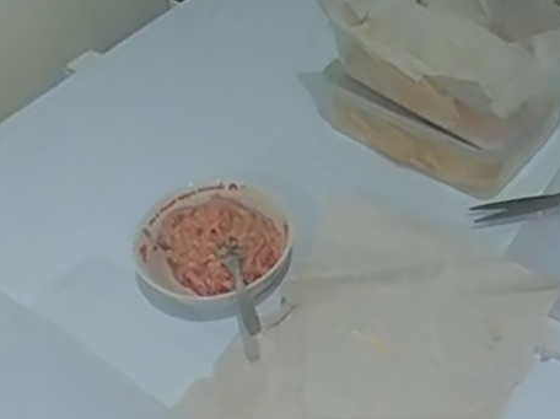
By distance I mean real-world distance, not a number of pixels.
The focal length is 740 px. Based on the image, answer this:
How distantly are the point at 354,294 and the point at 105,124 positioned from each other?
18.54 inches

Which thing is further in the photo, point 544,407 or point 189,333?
point 189,333

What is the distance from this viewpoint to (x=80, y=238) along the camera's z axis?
1.008 m

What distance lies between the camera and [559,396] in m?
0.590

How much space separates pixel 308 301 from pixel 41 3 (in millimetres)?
572

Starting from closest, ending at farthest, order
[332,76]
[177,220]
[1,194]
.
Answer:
1. [177,220]
2. [332,76]
3. [1,194]

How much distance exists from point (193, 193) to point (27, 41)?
0.382 metres

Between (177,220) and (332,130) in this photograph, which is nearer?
(177,220)

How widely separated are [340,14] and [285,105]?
0.656 feet

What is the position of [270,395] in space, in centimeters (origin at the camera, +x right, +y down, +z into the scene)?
(-0.8, 16.0, 63.4)

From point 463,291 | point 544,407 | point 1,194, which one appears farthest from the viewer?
point 1,194

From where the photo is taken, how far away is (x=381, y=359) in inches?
25.35

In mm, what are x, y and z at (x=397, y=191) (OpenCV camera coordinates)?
(116, -18, 732)

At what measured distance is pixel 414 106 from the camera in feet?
2.436

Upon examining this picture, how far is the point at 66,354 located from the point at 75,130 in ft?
1.473

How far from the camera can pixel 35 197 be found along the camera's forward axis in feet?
3.227

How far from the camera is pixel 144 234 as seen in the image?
72.8 centimetres

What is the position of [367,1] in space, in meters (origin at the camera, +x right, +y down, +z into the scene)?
(0.099, -0.231, 0.846)

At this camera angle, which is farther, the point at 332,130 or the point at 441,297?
the point at 332,130

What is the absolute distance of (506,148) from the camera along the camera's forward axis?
2.273ft

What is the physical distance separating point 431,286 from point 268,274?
0.497 ft

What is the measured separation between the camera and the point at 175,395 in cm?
64.5

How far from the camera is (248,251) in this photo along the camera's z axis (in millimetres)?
700
